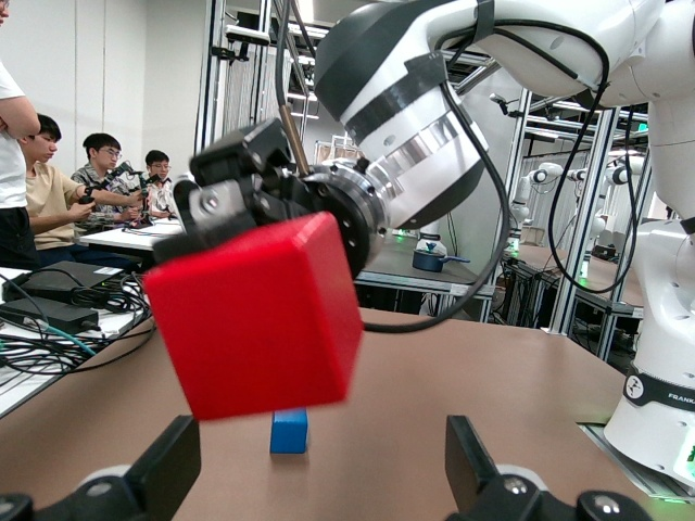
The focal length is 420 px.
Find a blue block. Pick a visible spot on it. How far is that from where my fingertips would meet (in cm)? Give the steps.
Where the fingertips would meet: at (324, 424), depth ≈ 16.4 cm
Blue block: at (290, 423), depth ≈ 60.0 cm
Ahead = object depth − fingertip depth = 60.0 − 16.4 = 43.6 cm
Right of the fingertips ≈ -7.6 cm
Down from the fingertips ≈ 16.5 cm
Distance = √(ahead² + right² + down²) = √(43.6² + (-7.6)² + 16.5²) = 47.2 cm
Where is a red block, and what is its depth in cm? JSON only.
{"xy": [256, 314], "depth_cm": 18.6}
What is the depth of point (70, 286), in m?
1.060
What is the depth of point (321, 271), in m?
0.196
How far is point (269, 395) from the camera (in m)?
0.195
